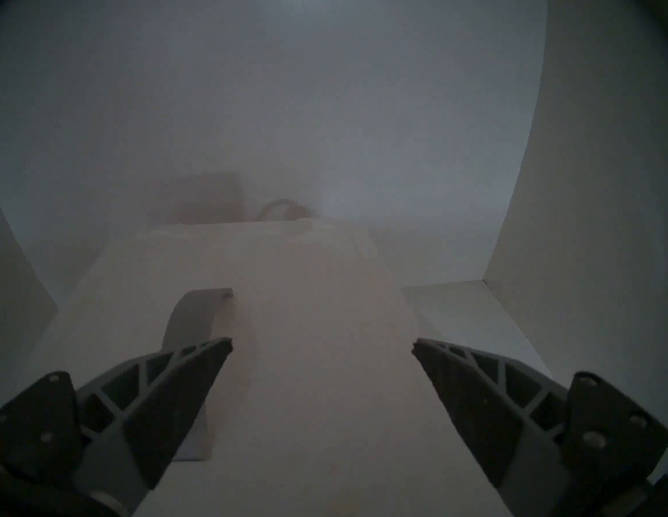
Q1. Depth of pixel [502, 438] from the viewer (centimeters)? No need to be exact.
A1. 6 cm.

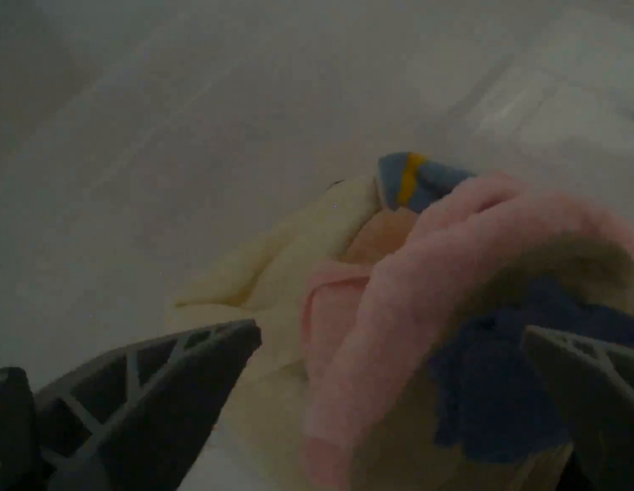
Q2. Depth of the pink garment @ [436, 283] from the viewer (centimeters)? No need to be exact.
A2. 21 cm.

